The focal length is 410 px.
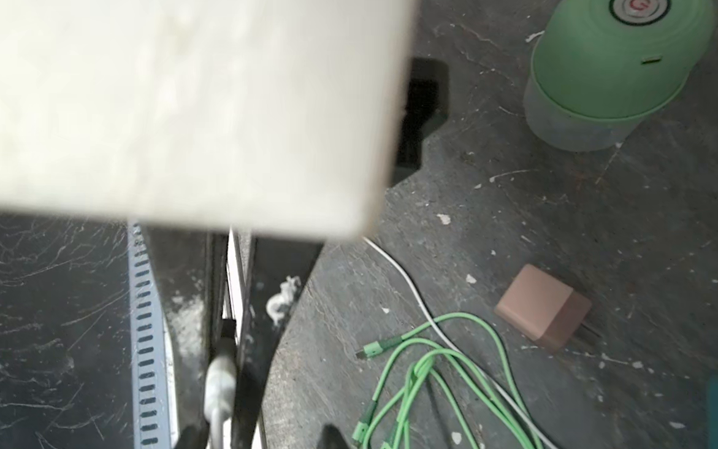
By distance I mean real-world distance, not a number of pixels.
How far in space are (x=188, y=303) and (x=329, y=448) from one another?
0.042m

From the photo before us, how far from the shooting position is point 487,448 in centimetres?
33.5

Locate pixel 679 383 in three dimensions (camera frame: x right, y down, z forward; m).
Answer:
(0.206, 0.098, 0.336)

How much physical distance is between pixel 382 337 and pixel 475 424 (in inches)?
3.38

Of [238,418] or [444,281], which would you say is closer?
[238,418]

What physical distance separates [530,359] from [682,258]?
0.409 ft

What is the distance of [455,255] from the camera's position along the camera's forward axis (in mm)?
376

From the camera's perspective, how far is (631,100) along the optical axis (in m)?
0.307

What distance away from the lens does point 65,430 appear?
1.214 ft

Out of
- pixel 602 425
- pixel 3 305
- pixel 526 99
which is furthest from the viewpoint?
pixel 3 305

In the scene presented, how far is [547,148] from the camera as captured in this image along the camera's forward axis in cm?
39.1

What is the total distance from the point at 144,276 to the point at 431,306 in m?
0.287

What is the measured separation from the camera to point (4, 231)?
1.460 ft

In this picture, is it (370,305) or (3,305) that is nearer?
(370,305)

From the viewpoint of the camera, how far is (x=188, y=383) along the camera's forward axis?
9.7cm

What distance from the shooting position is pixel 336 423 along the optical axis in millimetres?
350

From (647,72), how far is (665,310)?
159mm

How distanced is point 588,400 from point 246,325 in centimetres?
31.4

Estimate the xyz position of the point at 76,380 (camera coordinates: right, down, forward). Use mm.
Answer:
(-294, 154, 382)

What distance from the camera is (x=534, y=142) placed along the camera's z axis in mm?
394

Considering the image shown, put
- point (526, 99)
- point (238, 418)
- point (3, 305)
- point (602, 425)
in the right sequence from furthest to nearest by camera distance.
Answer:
point (3, 305) > point (526, 99) > point (602, 425) > point (238, 418)

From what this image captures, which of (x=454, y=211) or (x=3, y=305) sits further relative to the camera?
(x=3, y=305)

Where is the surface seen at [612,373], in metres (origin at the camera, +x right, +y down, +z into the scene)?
(0.170, 0.096, 0.342)
